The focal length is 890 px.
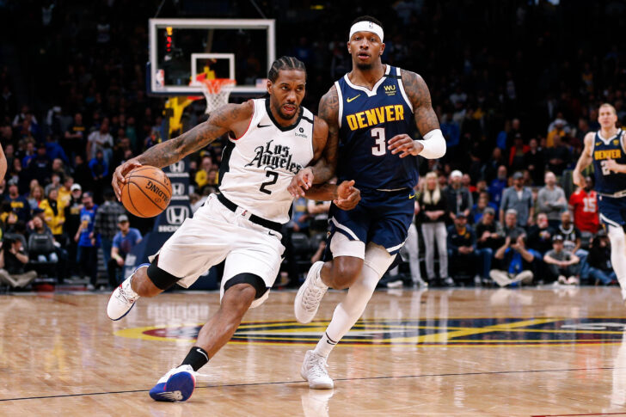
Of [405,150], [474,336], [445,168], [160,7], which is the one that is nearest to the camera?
[405,150]

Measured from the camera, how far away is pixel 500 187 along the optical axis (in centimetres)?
1783

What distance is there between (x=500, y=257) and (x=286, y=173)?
34.9 ft

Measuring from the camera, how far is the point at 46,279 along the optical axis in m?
14.7

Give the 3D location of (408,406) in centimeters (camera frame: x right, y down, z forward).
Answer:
(53, 109, 486)

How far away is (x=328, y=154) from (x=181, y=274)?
1.24 m

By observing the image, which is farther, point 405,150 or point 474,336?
point 474,336

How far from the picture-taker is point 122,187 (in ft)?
18.0

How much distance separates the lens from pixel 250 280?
528 cm

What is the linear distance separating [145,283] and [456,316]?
504 cm

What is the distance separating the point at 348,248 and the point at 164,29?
373 inches

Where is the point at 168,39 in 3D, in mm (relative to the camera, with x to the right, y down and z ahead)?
(-2325, -2721, 14289)

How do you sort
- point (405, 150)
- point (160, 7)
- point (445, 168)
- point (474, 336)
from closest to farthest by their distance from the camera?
point (405, 150), point (474, 336), point (160, 7), point (445, 168)

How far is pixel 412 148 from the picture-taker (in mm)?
5402

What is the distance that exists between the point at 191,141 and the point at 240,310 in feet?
3.72

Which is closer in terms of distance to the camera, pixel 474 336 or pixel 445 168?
pixel 474 336

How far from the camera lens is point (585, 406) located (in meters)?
4.83

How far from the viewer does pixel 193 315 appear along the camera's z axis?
1008 centimetres

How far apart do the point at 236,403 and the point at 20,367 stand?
2.07 m

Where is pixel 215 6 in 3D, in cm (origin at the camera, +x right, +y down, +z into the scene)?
(-163, -337, 1478)

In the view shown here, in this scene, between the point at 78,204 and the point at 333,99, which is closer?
the point at 333,99

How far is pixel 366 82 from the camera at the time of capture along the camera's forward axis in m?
6.02

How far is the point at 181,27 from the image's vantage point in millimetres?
14258
